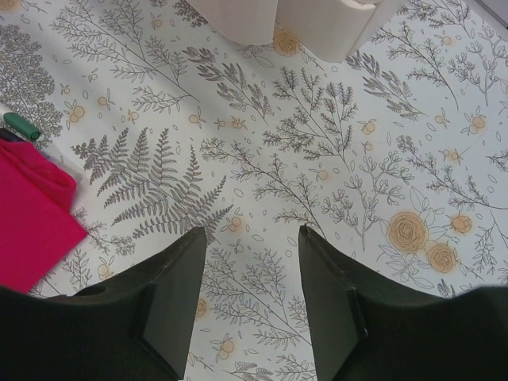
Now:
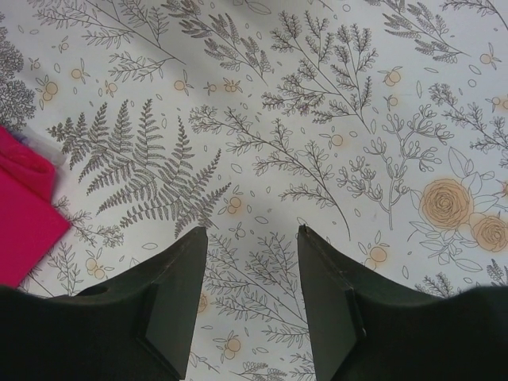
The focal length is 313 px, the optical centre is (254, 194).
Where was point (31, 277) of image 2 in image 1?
[44, 280]
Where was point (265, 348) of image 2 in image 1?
[255, 350]
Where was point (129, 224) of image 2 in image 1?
[141, 235]
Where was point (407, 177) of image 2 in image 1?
[377, 208]
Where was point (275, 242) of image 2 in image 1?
[268, 257]
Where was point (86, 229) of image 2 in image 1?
[101, 238]
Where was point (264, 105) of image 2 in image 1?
[265, 141]
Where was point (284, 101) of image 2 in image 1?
[281, 139]
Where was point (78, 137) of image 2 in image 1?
[99, 156]
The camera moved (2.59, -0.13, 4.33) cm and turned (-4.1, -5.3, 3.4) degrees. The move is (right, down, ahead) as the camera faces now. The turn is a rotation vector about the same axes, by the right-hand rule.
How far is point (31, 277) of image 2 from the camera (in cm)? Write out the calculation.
In image 1: (44, 280)
Lens distortion: small
Without the rotation = (44, 280) rotated by (4.1, 5.3, -3.4) degrees = (91, 263)
Parallax in x = 91 - 31 = 60 px
Pixels from centre = 91 - 254 = -163 px
Depth = (focal length * move right - pixels from centre * move ahead) / parallax = (313 * 2.59 - (-163) * 4.33) / 60 = (810.67 - (-705.79)) / 60 = 1516.46 / 60 = 25.3 cm
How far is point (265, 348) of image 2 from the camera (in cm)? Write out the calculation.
In image 1: (255, 350)
Lens distortion: small
Without the rotation = (255, 350) rotated by (4.1, 5.3, -3.4) degrees = (292, 323)
Parallax in x = 292 - 265 = 27 px
Pixels from centre = 292 - 254 = 38 px
Depth = (focal length * move right - pixels from centre * move ahead) / parallax = (313 * 2.59 - 38 * 4.33) / 27 = (810.67 - 164.54) / 27 = 646.13 / 27 = 23.9 cm
